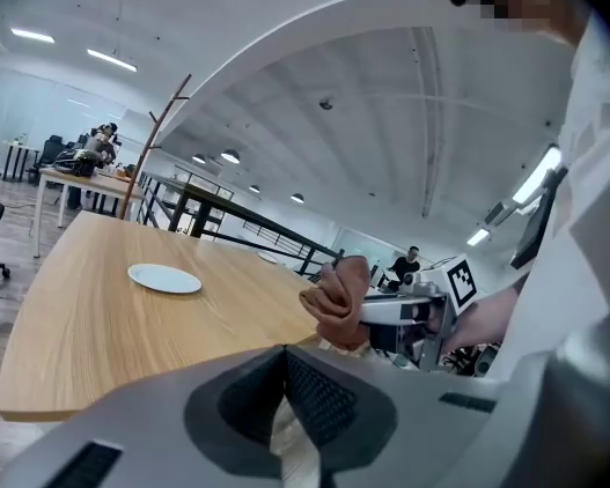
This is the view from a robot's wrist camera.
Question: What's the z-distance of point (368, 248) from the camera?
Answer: about 224.6 in

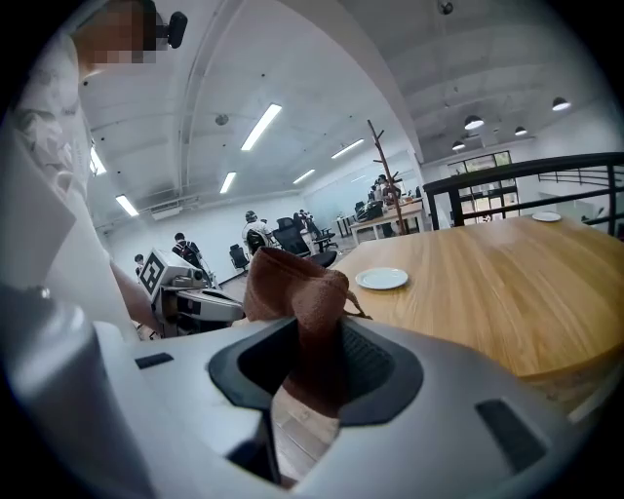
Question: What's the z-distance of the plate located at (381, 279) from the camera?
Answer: about 17.1 in

